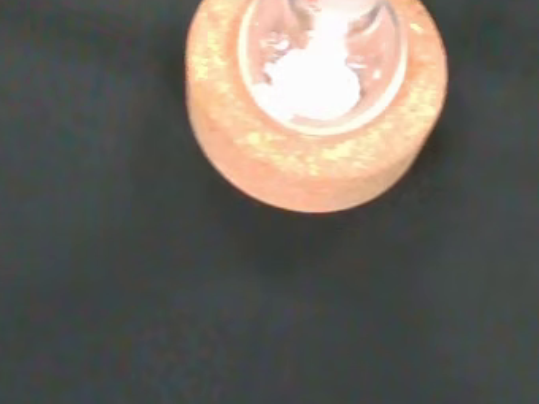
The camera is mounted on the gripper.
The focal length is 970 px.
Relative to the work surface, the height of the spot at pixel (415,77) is 0.030m.
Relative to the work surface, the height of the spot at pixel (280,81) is 0.035m.
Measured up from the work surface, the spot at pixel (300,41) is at 0.048m.
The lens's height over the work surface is 0.287m.
